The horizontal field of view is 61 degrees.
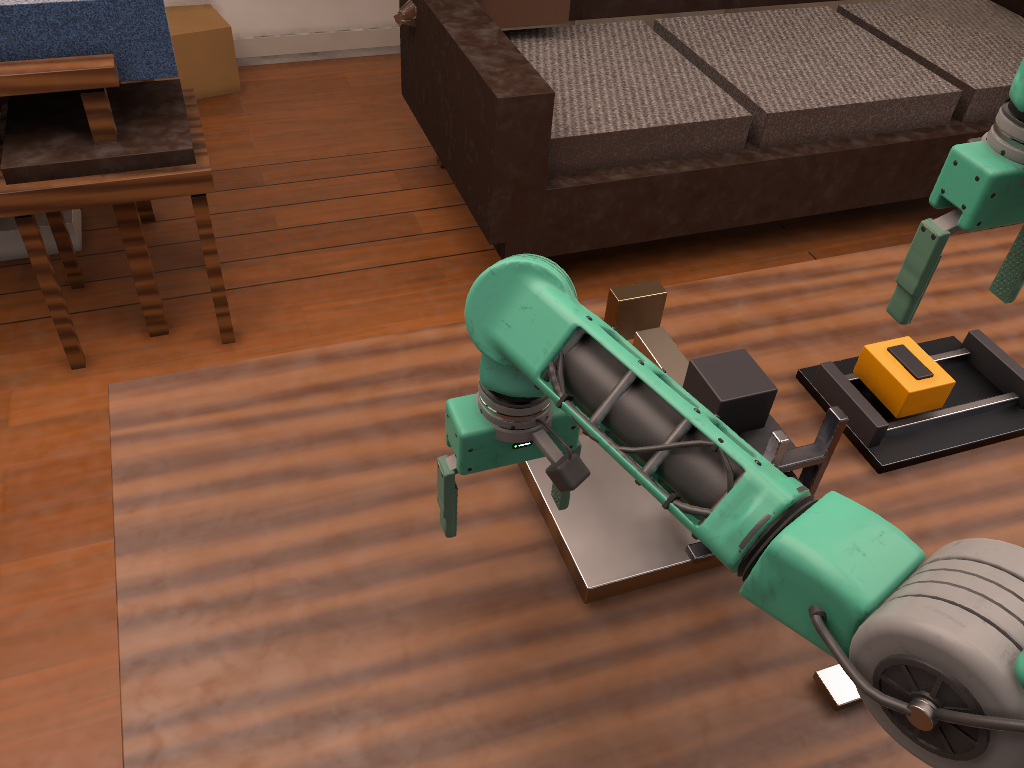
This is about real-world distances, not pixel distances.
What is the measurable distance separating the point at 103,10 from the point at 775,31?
211.0 centimetres

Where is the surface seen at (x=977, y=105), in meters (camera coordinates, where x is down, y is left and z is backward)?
(-0.875, -1.463, -2.751)

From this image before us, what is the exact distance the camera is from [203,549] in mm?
909

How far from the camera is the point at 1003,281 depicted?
778 millimetres

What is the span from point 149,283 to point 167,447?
1427 millimetres

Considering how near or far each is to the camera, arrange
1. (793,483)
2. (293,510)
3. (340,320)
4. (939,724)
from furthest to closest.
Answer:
1. (340,320)
2. (293,510)
3. (793,483)
4. (939,724)

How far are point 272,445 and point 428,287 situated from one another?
5.430 ft

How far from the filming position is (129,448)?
1004mm

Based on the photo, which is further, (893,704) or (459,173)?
(459,173)

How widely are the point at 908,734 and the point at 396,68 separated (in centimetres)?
369.9

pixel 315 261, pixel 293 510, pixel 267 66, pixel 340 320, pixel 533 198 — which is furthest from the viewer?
pixel 267 66

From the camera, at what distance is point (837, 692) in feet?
2.683

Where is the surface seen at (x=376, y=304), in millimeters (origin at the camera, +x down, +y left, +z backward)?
(-233, 396, -2560)

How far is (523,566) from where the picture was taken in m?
0.918

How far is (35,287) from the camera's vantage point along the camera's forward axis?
8.270ft

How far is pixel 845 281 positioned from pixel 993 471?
15.29 inches

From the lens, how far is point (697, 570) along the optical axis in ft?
3.024

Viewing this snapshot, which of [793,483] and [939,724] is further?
[793,483]

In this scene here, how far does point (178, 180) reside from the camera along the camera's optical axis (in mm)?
2010

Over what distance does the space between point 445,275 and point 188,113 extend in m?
0.850

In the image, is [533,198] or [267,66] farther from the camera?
[267,66]

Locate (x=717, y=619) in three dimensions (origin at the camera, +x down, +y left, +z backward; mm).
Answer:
(238, -208, -885)

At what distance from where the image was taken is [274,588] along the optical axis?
0.880 metres
